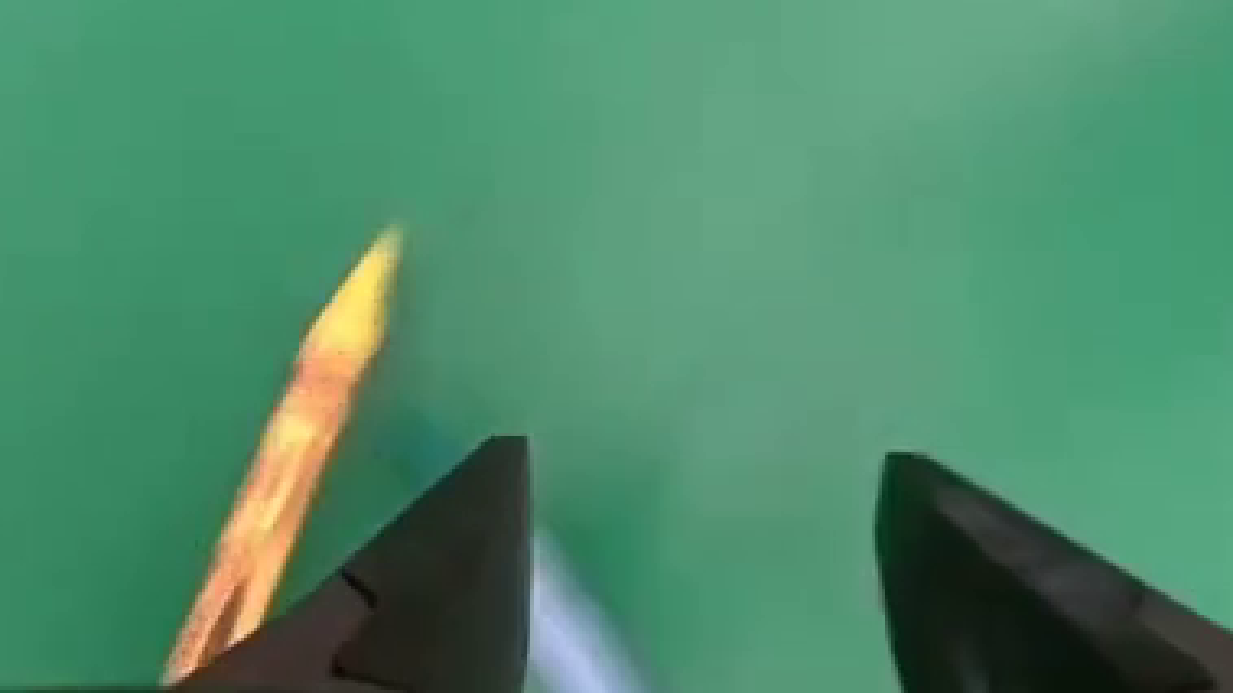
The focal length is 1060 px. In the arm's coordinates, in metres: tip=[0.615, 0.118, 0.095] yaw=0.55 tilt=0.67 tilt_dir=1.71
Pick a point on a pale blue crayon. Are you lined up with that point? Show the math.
Pale blue crayon: at (616, 688)
Where the gripper would land if it went straight down: (529, 535)
Gap right in the image ≈ 0.017 m
Gap up in the image ≈ -0.026 m
Image right, in the arm's axes = (cos(yaw), sin(yaw)) = (cos(0.55), sin(0.55)) = (0.853, 0.523)
Image up, in the arm's axes = (-sin(yaw), cos(yaw)) = (-0.523, 0.853)
Move = gap right * image right + gap up * image up = 0.017 * (0.853, 0.523) + (-0.026) * (-0.523, 0.853) = (0.028, -0.013) m
Goal = tip + move = (0.615, 0.118) + (0.028, -0.013) = (0.643, 0.105) m
Distance to move = sqrt(0.028^2 + (-0.013)^2) = 0.031 m
Lined up (within 0.02 m)? 0.031 >= 0.02, so no
